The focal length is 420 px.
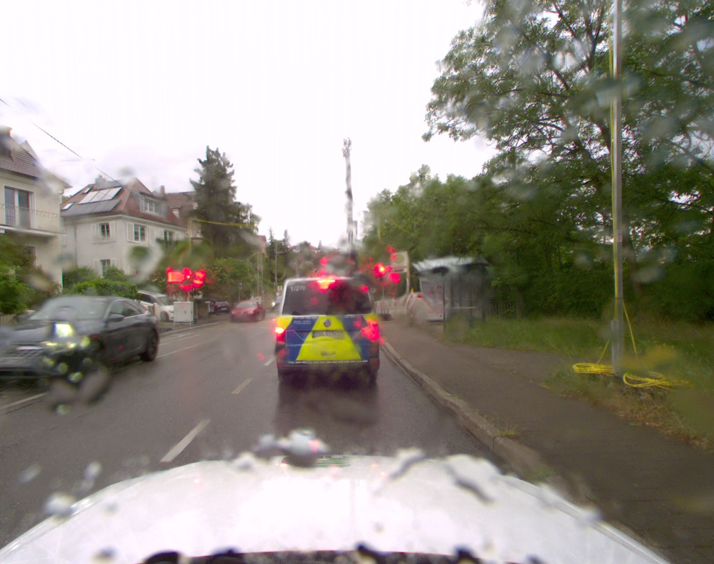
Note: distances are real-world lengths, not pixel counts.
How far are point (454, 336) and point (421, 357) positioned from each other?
11.2 feet

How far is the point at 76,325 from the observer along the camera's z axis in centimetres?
734

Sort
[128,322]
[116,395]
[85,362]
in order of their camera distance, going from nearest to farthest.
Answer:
[116,395] < [85,362] < [128,322]

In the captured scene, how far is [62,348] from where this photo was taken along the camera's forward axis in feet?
22.4

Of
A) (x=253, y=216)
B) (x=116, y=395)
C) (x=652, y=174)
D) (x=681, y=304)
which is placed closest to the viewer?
(x=116, y=395)

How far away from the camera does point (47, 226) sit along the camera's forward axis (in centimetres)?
2192

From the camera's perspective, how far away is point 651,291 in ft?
48.3

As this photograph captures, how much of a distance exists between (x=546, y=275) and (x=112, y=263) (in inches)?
1240

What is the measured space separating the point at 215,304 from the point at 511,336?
28736 mm

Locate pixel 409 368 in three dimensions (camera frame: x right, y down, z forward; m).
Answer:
(1.02, 1.75, 8.61)

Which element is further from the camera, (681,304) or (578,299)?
(578,299)

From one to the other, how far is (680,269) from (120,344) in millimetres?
14226

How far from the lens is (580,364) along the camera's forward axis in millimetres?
6101

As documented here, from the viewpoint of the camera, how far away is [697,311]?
42.5ft

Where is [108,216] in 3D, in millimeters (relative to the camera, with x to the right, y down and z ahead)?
(-20599, -5356, 32384)

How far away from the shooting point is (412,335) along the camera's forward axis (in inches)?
596

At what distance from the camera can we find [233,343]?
14189 millimetres

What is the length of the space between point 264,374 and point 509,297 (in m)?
17.9

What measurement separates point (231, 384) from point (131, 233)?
1248 inches

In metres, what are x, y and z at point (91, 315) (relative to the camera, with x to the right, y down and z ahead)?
(-6.43, 0.79, 9.33)

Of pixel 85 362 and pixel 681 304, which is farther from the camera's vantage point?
pixel 681 304

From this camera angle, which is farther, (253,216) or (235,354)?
(253,216)

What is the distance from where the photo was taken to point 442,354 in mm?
10295
